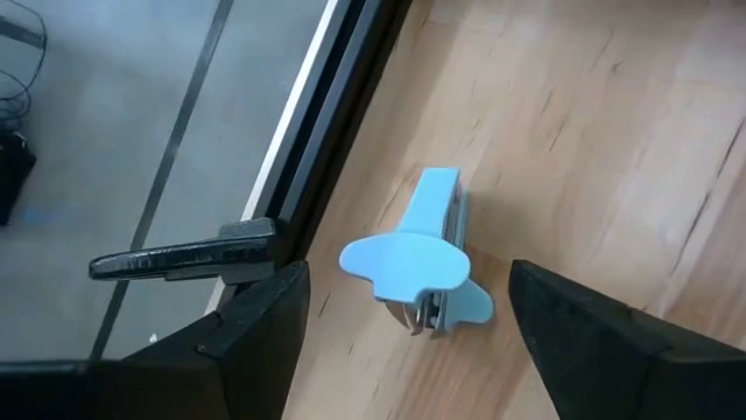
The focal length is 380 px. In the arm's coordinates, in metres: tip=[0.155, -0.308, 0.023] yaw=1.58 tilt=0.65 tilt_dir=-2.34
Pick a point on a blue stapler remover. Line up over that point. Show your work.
Blue stapler remover: at (421, 263)
Spot straight below the gripper: (418, 274)
Gap right in the picture ≈ 0.005 m
Gap up in the picture ≈ 0.004 m
Picture right, in the arm's axes = (cos(yaw), sin(yaw)) = (cos(1.58), sin(1.58)) = (-0.009, 1.000)
Picture up, in the arm's axes = (-sin(yaw), cos(yaw)) = (-1.000, -0.009)
Move = gap right × picture right + gap up × picture up = 0.005 × (-0.009, 1.000) + 0.004 × (-1.000, -0.009) = (-0.004, 0.005) m
Goal = tip + move = (0.155, -0.308) + (-0.004, 0.005) = (0.151, -0.303) m
Distance to move = √((-0.004)² + 0.005²) = 0.006 m
Lined up before moving (within 0.02 m)? 0.006 < 0.02, so yes
